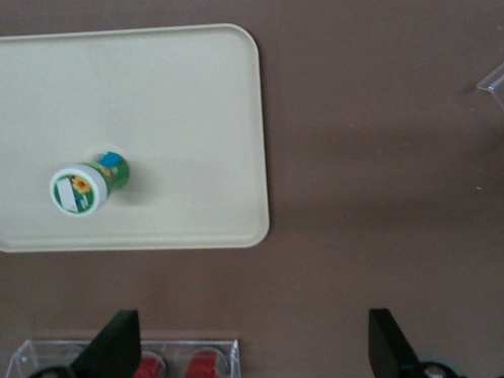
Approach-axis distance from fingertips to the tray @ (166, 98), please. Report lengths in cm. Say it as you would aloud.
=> Thirty-one centimetres.
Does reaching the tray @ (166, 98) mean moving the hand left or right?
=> Left.
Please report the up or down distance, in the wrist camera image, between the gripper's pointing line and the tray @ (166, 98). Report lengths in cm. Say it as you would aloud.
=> Up by eleven centimetres.
